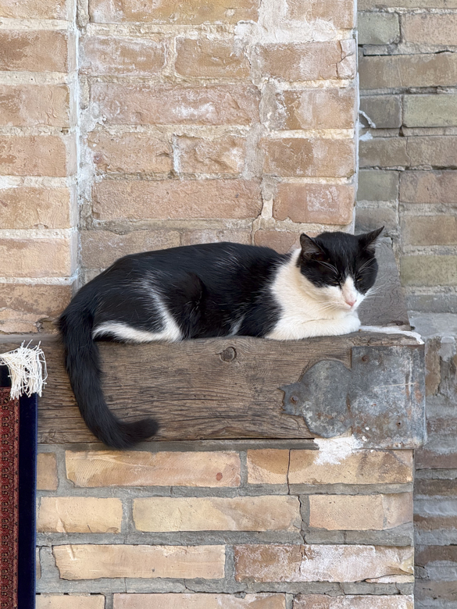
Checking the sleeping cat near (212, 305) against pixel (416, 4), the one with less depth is the sleeping cat near (212, 305).
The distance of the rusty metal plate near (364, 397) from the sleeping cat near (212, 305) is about 0.25 meters.
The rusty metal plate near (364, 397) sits 1.32 meters from the camera.
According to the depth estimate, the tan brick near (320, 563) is 1.38 meters from the camera.
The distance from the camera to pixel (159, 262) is 1.35 meters.
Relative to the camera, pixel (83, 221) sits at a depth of 1.47 meters.
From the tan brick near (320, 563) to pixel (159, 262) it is 0.48 meters.
